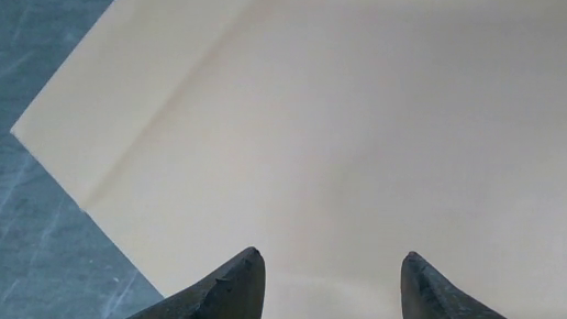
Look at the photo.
Operator: Euclidean distance, fingertips → the tall tan kraft-paper bag at column 343, row 100, in millimetres?
Robot: 109 millimeters
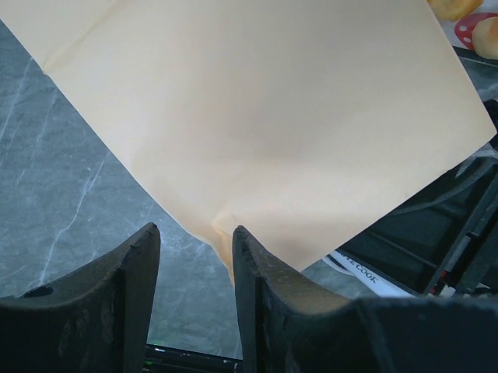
Operator: Euclidean distance, fingertips → the tall tan kraft-paper bag at column 282, row 112, in millimetres?
Robot: 108 millimeters
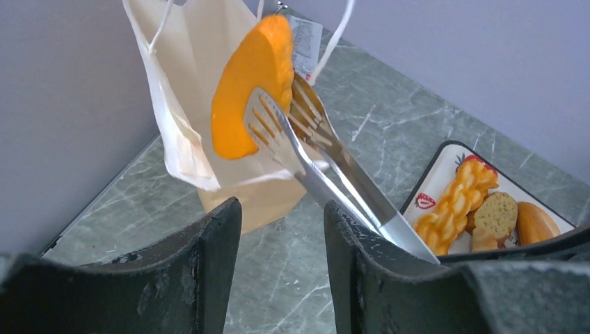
Operator: Euclidean distance, fingertips → the glossy orange oblong toy bread at column 259, row 67, in millimetres?
Robot: 123 millimeters
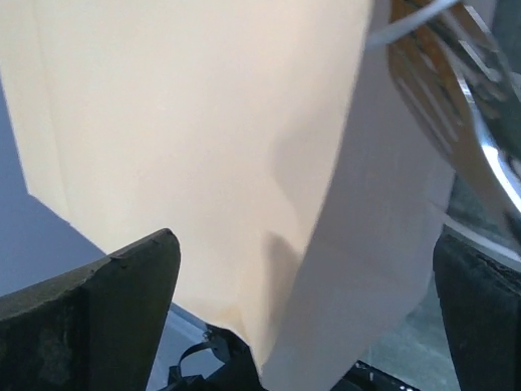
Operator: Euclidean distance, fingertips → the tall tan kraft-paper bag at column 180, row 47, in millimetres?
Robot: 89 millimeters
